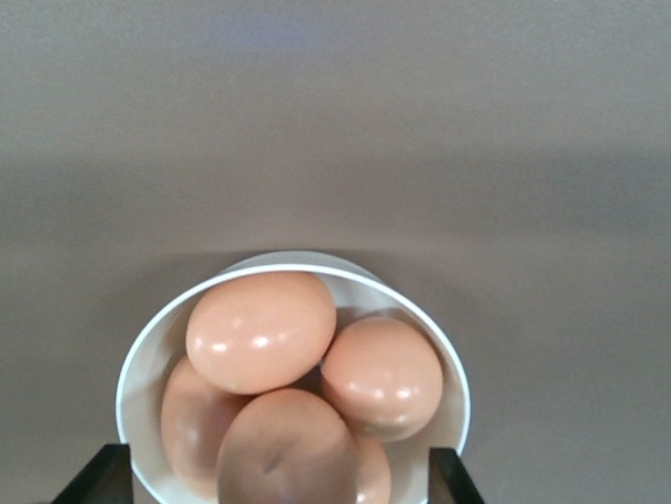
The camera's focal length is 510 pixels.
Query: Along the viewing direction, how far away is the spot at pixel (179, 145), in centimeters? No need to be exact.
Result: 18 centimeters
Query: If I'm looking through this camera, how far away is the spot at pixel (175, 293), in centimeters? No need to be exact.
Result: 20 centimeters
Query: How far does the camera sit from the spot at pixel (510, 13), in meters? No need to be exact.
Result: 0.17 meters
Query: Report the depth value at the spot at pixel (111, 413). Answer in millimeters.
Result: 218 millimeters
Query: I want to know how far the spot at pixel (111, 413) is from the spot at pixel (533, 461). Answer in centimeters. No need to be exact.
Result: 19 centimeters
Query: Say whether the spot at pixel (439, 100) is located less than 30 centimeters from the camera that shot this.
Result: yes
